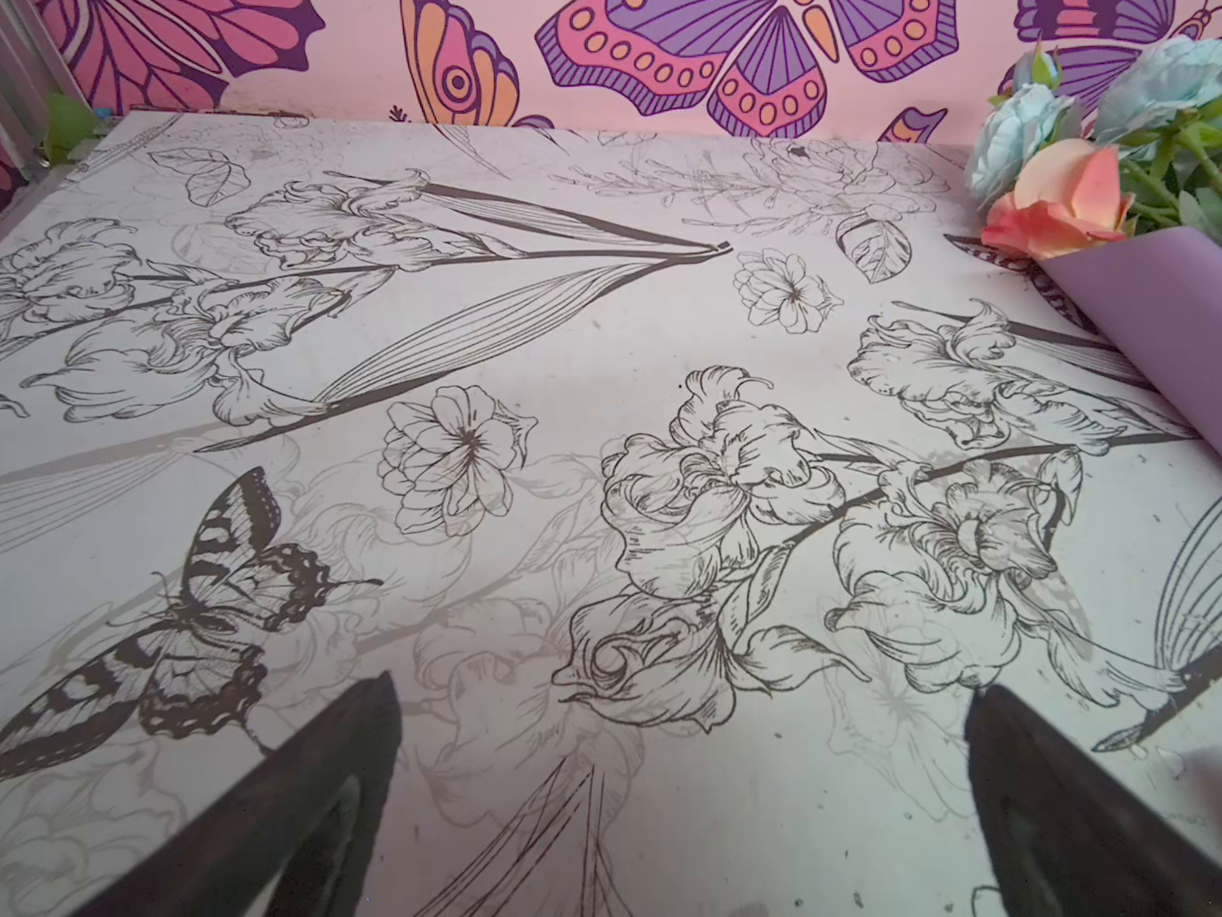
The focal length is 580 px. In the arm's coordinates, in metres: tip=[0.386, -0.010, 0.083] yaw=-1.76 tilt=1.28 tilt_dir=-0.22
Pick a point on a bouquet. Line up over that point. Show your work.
Bouquet: at (1199, 149)
Spot straight below the gripper: (642, 836)
Offset right in the picture ≈ 0.276 m
Offset up in the picture ≈ 0.264 m
Picture right, in the arm's axes = (cos(yaw), sin(yaw)) = (cos(-1.76), sin(-1.76)) = (-0.188, -0.982)
Picture up, in the arm's axes = (-sin(yaw), cos(yaw)) = (0.982, -0.188)
Move = offset right × picture right + offset up × picture up = 0.276 × (-0.188, -0.982) + 0.264 × (0.982, -0.188) = (0.207, -0.321) m
Target = tip + move = (0.386, -0.010) + (0.207, -0.321) = (0.593, -0.331) m
Length of the move = √(0.207² + (-0.321)²) = 0.382 m
Lined up to begin with (within 0.02 m)? 0.382 ≥ 0.02, so no
